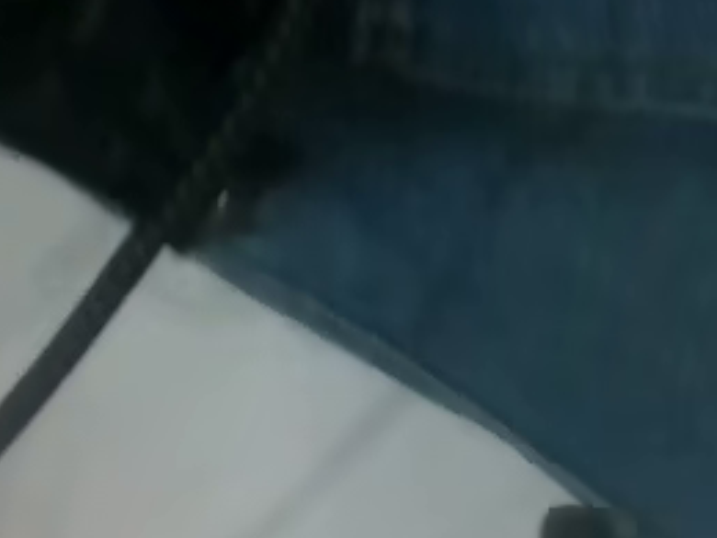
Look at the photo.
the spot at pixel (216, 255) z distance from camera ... 38.4 cm
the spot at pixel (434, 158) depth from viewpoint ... 35.3 cm
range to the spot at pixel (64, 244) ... 42.7 cm
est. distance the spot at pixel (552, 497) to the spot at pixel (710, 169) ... 8.1 cm
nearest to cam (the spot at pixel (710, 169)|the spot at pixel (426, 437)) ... The spot at pixel (710, 169)
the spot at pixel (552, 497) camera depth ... 35.7 cm
